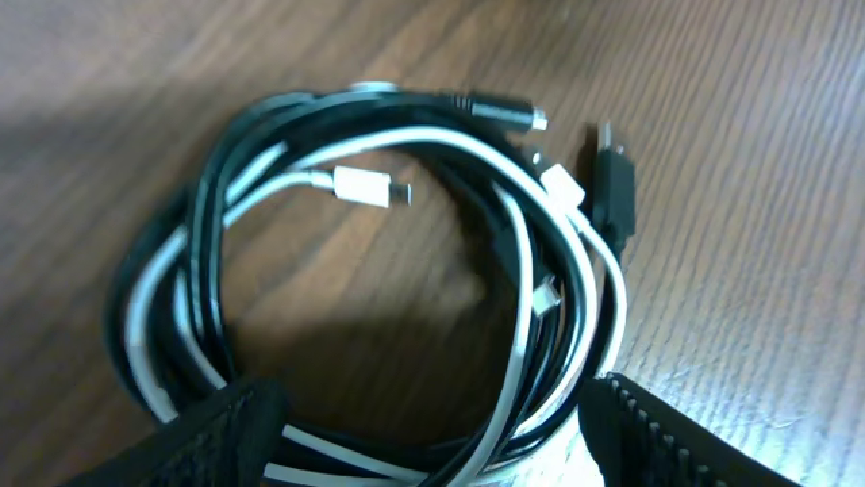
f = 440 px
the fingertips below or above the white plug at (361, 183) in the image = below
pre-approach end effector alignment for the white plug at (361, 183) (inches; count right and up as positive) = (-0.9, +1.1)
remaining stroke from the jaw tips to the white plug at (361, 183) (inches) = 2.4
